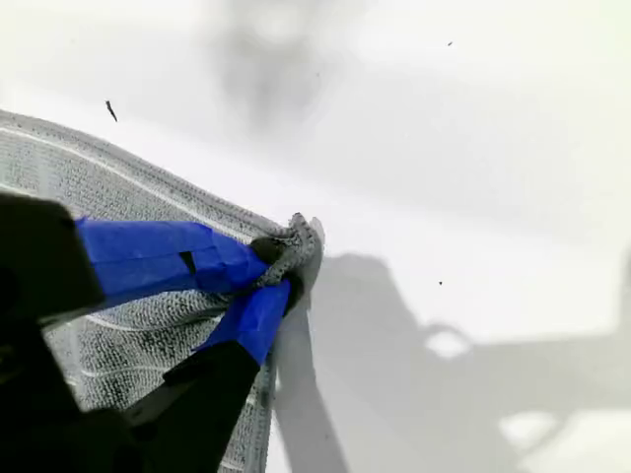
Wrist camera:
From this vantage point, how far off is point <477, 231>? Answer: 109 millimetres
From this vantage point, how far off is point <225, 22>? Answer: 126 millimetres
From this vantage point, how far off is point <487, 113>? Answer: 102 millimetres
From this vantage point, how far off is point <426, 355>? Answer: 121 millimetres
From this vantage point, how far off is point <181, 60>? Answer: 136 millimetres
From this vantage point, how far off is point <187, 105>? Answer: 138 millimetres
